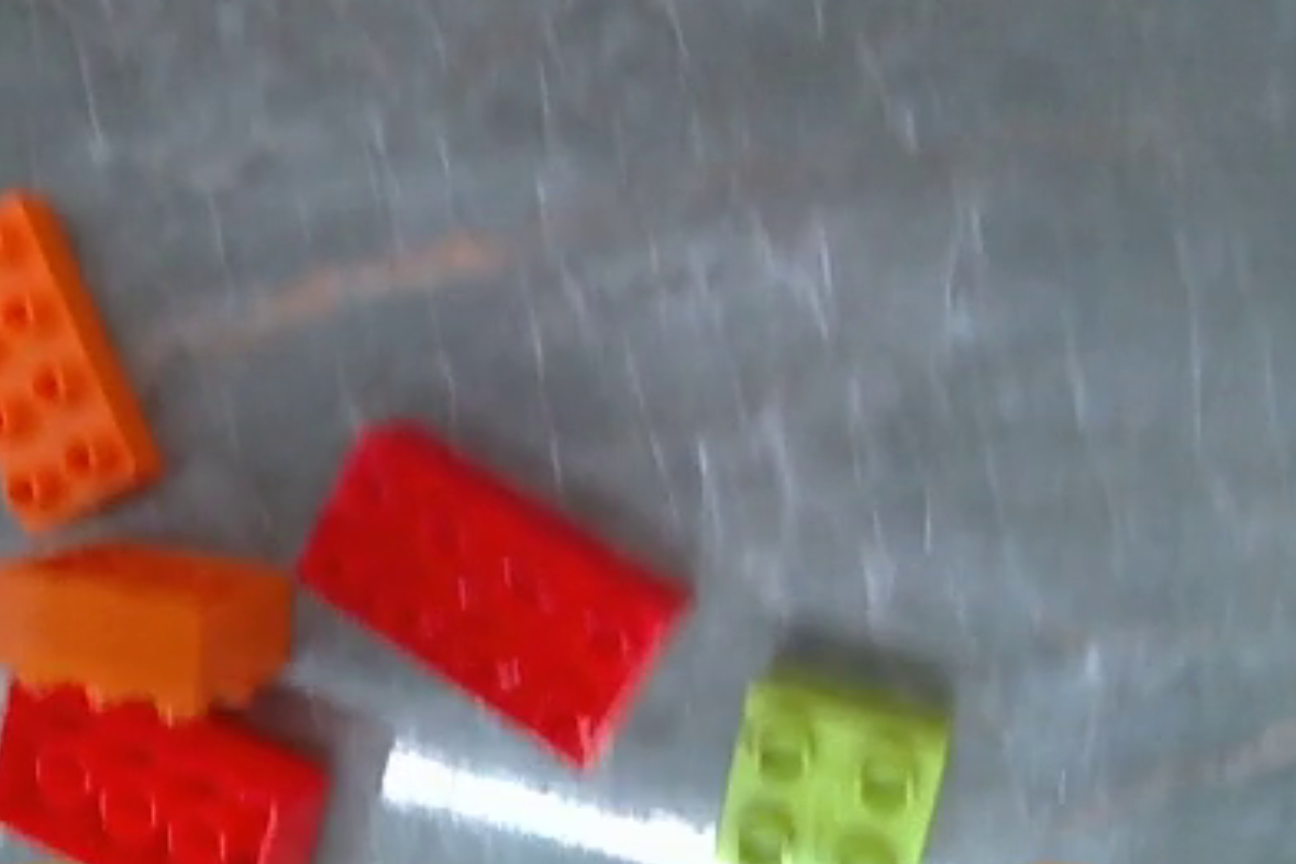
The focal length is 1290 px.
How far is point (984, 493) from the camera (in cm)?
20.8
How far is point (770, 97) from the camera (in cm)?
21.5
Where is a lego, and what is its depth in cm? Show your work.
Location: (489, 591)
Edges: (330, 493), (637, 681)
Apparent size = √((637 − 330)² + (681 − 493)²) = 360 px
Actual size ≈ 6.3 cm
Distance = focal length × actual size / apparent size = 1290 × 6.3 / 360 = 22.6 cm
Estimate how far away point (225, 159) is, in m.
0.252
